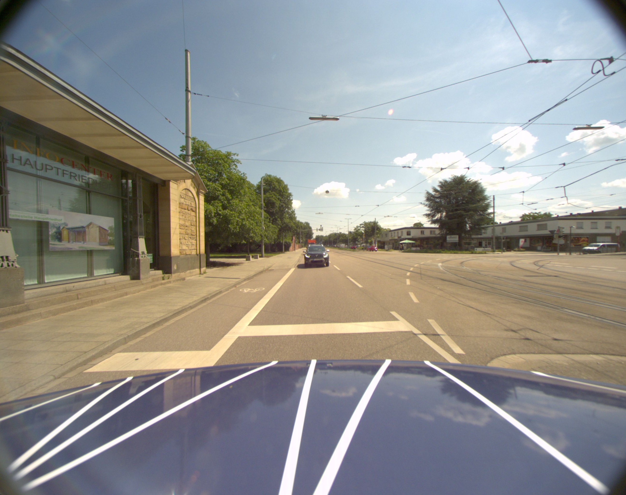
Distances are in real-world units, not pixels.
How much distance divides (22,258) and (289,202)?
117 ft

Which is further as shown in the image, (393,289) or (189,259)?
(189,259)

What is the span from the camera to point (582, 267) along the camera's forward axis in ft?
50.0

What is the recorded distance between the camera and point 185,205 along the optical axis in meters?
10.3

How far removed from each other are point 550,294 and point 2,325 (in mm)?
13864

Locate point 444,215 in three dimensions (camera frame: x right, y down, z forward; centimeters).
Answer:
(3061, -804, 5160)

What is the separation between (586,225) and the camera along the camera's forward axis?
4495 centimetres

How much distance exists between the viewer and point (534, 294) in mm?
7354

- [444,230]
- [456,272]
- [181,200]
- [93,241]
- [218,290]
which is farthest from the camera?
[444,230]

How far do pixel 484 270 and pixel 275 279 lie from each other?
1273 centimetres

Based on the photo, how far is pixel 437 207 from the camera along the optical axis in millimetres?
54429

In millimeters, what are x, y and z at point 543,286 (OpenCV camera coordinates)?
(9035, 1425, 8667)

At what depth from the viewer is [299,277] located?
12.0 meters

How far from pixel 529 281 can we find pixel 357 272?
7.67 metres

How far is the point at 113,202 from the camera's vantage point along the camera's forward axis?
23.8 feet

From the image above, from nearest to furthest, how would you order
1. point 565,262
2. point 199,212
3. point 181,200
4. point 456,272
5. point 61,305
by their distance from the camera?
1. point 61,305
2. point 181,200
3. point 199,212
4. point 456,272
5. point 565,262

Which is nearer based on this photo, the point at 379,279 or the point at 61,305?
the point at 61,305

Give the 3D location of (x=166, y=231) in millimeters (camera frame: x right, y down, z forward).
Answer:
(-5964, -753, 8890)

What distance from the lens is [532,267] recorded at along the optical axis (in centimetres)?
1528

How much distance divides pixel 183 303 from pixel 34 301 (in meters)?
2.82

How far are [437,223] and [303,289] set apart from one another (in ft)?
183

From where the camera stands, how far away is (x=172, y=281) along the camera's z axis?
356 inches

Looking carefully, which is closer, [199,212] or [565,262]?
[199,212]
